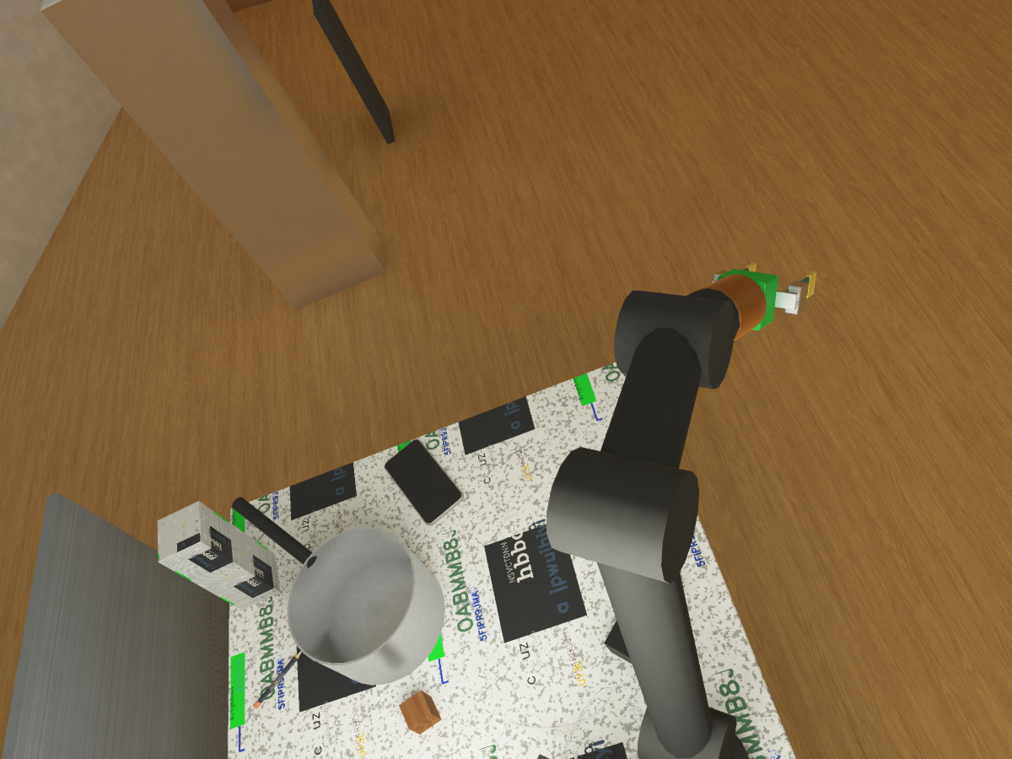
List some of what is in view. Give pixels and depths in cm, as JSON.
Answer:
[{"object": "box", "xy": [217, 556], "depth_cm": 120.0}, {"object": "pot", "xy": [359, 601], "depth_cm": 126.3}]

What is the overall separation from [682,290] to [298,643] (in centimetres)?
144.2

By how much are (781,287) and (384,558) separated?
131.6 cm

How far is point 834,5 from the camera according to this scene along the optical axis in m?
2.633

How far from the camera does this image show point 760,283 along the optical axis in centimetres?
77.6

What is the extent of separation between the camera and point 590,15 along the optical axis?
3.058m

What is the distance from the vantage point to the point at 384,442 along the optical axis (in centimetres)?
224.3

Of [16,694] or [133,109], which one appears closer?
[16,694]

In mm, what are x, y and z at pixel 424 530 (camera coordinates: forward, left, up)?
(1301, 130, -241)

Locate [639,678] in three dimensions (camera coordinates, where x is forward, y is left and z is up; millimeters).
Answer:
(706, -116, -259)

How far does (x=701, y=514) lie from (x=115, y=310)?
2.293m

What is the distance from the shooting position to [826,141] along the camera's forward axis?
7.614ft

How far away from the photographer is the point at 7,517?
2.581 metres

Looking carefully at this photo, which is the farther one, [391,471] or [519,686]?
[391,471]

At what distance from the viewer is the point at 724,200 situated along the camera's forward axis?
232.4 centimetres

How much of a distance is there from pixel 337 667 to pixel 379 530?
195mm

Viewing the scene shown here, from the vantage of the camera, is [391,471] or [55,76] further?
[55,76]

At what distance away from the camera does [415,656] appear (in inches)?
45.43
